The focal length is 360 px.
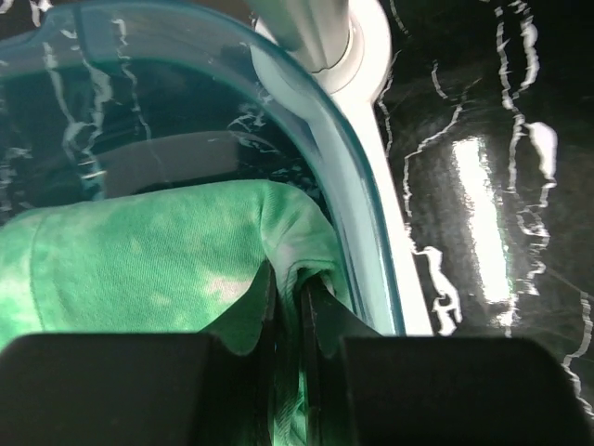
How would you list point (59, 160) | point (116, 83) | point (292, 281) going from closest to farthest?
point (292, 281) < point (116, 83) < point (59, 160)

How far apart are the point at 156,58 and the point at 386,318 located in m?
0.174

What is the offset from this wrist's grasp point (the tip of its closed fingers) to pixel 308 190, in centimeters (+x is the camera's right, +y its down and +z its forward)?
(0.7, -3.7, 3.6)

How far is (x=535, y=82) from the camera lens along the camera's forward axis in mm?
157

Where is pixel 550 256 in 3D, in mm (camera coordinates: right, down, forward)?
(123, 15, 174)

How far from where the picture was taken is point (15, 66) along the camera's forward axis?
0.197 m

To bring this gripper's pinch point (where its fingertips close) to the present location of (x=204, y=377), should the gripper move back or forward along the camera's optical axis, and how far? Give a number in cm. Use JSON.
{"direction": "back", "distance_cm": 11.3}

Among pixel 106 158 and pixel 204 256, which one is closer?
pixel 204 256

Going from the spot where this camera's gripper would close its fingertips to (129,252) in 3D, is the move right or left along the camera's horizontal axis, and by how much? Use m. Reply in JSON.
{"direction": "left", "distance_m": 0.062}

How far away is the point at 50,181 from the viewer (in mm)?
219

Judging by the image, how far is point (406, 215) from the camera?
0.599 feet

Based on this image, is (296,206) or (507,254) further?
(507,254)

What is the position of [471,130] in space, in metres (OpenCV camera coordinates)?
(0.080, -0.044, 0.167)

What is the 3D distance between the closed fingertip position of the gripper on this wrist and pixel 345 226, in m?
0.035

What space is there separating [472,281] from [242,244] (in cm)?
12.4

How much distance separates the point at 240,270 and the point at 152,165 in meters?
0.104

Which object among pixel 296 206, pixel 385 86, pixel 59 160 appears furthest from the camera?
pixel 59 160

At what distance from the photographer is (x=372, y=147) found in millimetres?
163

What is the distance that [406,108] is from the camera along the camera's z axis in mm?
170

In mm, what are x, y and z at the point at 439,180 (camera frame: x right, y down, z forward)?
(69, -22, 176)

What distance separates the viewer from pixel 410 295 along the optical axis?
0.620 ft

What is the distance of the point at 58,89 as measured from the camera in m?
0.199

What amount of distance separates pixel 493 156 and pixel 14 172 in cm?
27.3

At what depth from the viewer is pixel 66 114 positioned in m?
0.203

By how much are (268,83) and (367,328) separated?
4.44 inches

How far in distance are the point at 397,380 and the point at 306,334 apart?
2.27 inches

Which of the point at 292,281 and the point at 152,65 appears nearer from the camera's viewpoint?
the point at 292,281
